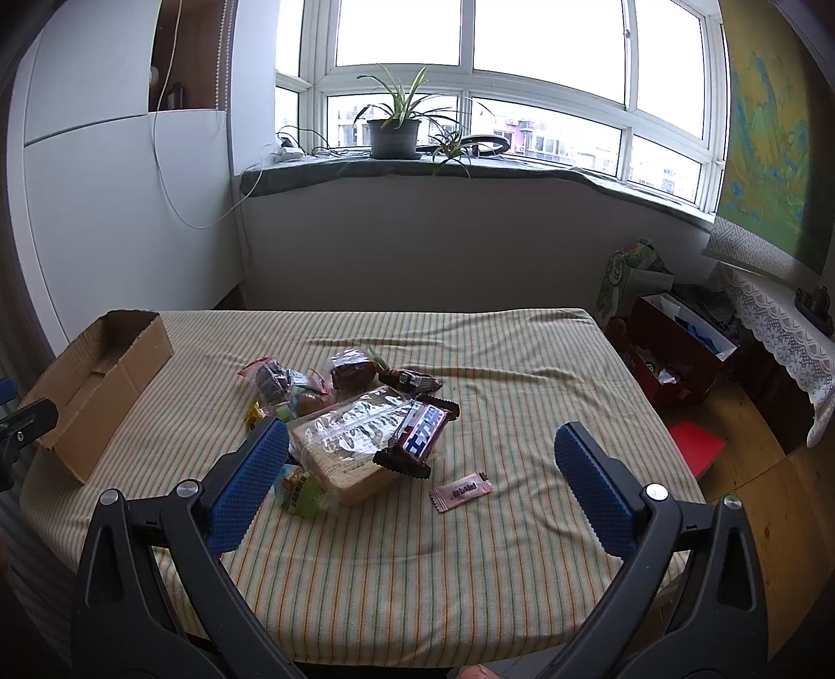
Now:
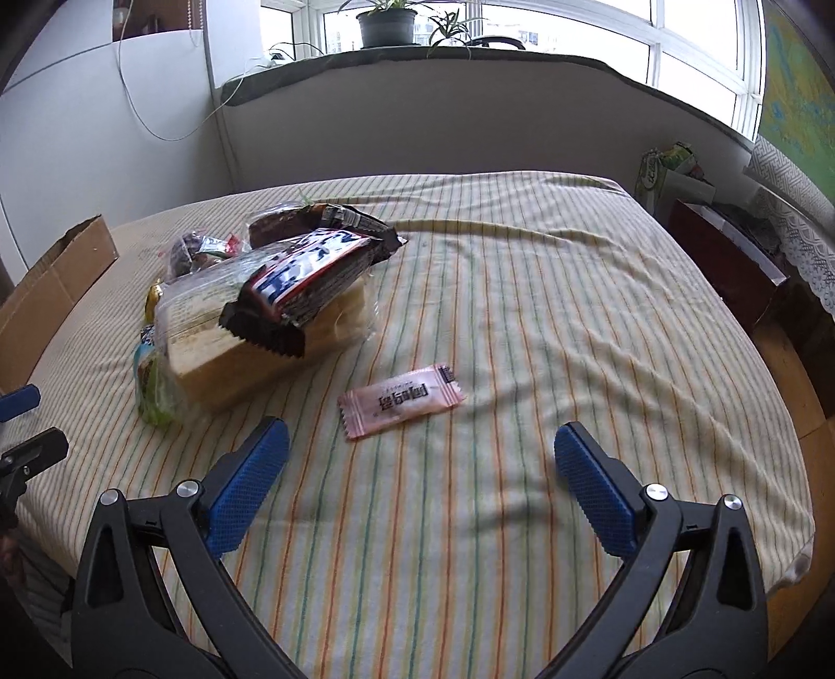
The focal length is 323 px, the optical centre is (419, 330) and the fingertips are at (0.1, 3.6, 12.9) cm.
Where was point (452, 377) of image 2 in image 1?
[486, 478]
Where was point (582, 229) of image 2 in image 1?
[555, 366]
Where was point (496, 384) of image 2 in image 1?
[507, 479]
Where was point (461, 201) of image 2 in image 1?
[472, 345]
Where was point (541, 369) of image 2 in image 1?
[530, 469]
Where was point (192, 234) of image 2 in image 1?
[274, 363]
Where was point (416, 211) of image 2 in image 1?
[442, 356]
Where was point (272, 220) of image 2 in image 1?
[349, 368]
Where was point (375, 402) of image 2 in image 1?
[450, 493]
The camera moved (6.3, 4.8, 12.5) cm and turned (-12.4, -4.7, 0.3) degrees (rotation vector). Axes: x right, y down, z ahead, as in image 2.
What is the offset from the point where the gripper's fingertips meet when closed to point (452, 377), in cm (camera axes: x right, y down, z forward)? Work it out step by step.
In image 1: (486, 478)
Lens distortion: too large to triangulate
Depth ≈ 13.7 cm
Right of the camera = (x - centre x) * depth / focal length = (452 - 419) * 13.7 / 323 = 1.4 cm
Down from the camera = (y - centre y) * depth / focal length = (377 - 330) * 13.7 / 323 = 2.0 cm
Offset = (right, down, depth) - fingertips = (1.4, 2.0, 13.7) - (0.1, 3.6, 12.9) = (1.3, -1.6, 0.8) cm
Would the fingertips close on that exact spot? maybe
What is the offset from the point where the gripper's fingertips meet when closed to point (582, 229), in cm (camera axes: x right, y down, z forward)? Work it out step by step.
In image 1: (555, 366)
Lens distortion: too large to triangulate
Depth ≈ 23.4 cm
Right of the camera ≈ 13.6 cm
Down from the camera ≈ -8.4 cm
Offset = (right, down, depth) - fingertips = (13.6, -8.4, 23.4) - (0.1, 3.6, 12.9) = (13.5, -12.0, 10.5) cm
Would the fingertips close on that exact spot? no
